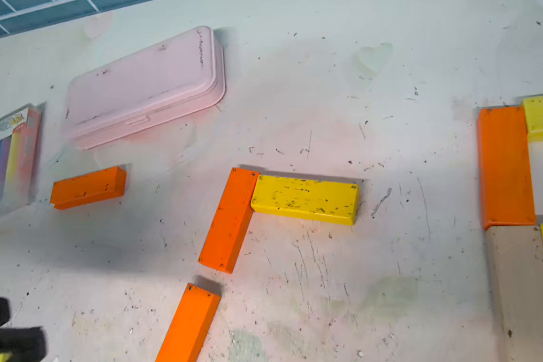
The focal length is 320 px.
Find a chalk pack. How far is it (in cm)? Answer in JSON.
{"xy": [0, 162], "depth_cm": 41.3}
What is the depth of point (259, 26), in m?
0.38
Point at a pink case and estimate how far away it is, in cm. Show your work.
Pixel: (144, 88)
Opposite edges: (127, 55), (156, 125)
Apparent span = sqrt((156 - 127)^2 + (125 - 55)^2) = 76 px
True span: about 8.9 cm
Distance from the camera = focal length * true span / apparent span = 320 * 8.9 / 76 = 37.5 cm
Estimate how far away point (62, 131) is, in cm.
37.3
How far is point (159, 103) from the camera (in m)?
0.34
